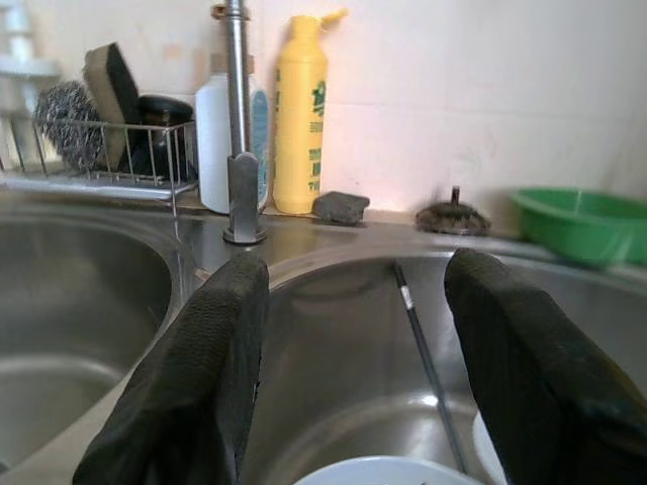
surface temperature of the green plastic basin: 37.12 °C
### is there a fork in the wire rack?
no, there isn't

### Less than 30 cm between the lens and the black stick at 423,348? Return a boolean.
False

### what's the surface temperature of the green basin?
37.12 °C

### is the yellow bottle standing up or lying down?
it's standing upright.

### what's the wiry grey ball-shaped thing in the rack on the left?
a scouring pad

